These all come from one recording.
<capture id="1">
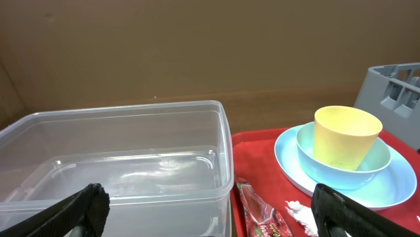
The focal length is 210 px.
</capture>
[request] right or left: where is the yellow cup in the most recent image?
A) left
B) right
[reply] B
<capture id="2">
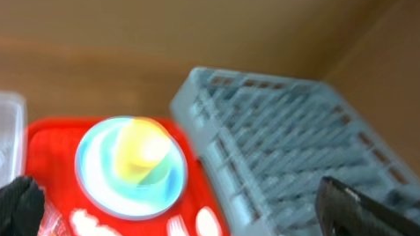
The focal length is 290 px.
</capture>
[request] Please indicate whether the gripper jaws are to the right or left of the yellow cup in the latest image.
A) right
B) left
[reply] A
